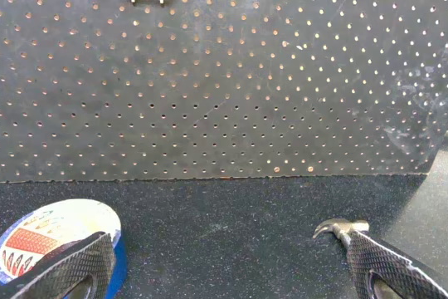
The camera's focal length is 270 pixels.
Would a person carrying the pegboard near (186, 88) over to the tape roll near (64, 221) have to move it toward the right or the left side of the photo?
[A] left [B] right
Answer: A
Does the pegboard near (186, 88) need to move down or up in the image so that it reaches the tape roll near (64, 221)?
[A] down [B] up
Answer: A
